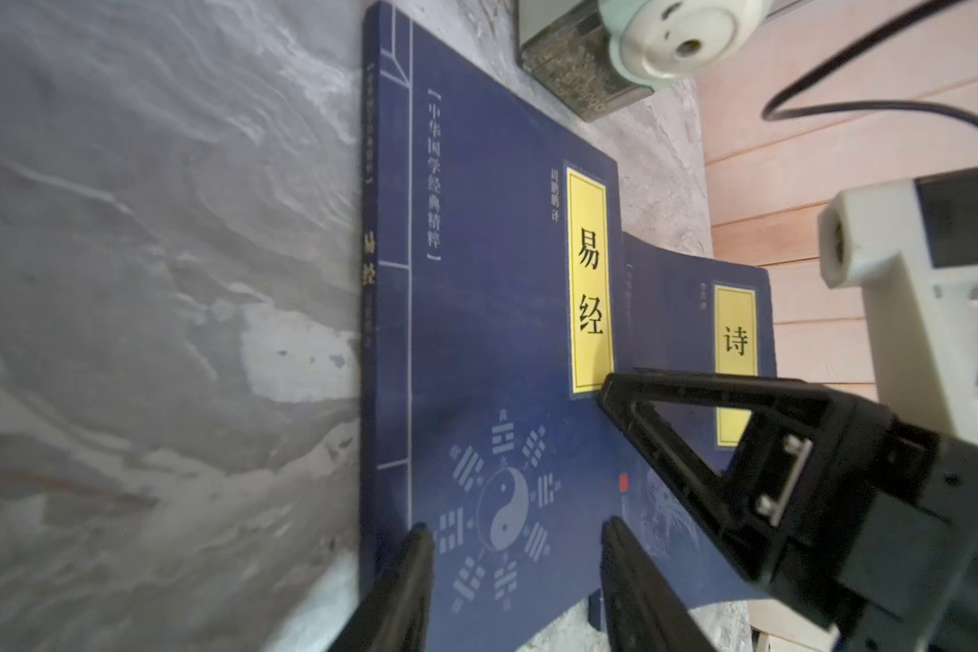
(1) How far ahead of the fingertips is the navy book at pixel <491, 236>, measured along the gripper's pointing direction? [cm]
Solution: around 6.3 centimeters
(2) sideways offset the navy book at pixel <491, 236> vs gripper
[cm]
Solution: 0.9 centimeters left
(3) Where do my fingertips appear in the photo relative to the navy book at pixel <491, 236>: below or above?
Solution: below
